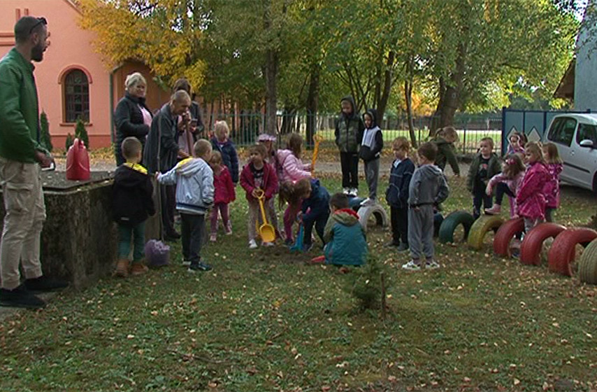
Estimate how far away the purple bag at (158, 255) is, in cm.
724.2
